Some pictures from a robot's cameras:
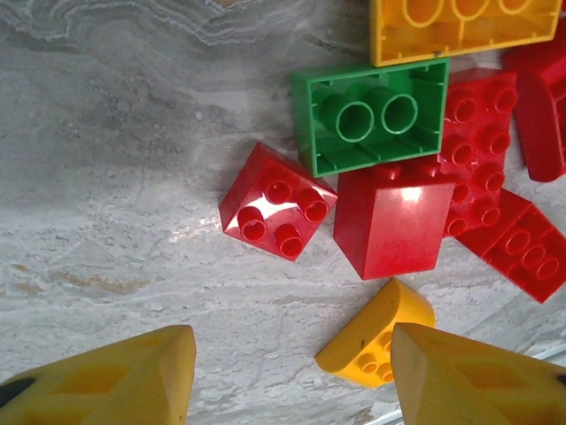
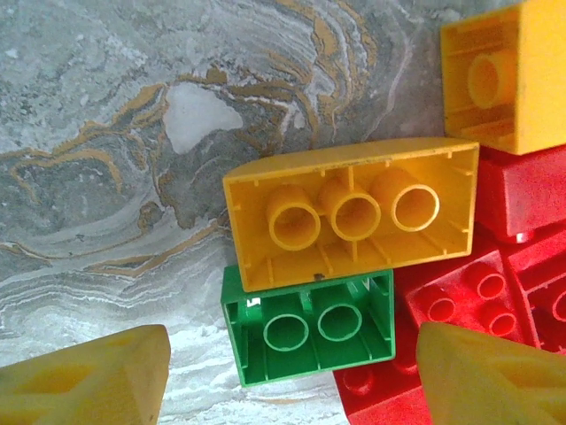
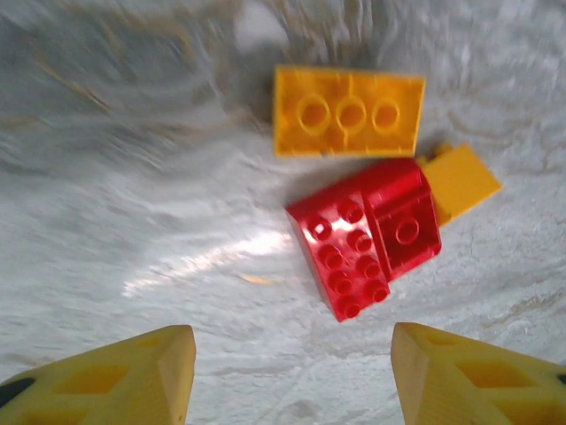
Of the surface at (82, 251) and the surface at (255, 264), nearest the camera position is the surface at (82, 251).
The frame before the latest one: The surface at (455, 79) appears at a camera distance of 97 mm.
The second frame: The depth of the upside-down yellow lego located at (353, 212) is 95 mm.
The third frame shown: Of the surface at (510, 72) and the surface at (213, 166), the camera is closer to the surface at (213, 166).
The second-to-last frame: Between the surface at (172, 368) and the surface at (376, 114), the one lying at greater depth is the surface at (172, 368).
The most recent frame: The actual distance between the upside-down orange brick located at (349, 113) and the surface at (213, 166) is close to 61 mm.
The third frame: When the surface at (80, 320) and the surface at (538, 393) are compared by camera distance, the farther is the surface at (80, 320).
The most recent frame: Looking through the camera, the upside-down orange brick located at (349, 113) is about 139 mm away.
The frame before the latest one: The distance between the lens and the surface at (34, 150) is 97 mm.
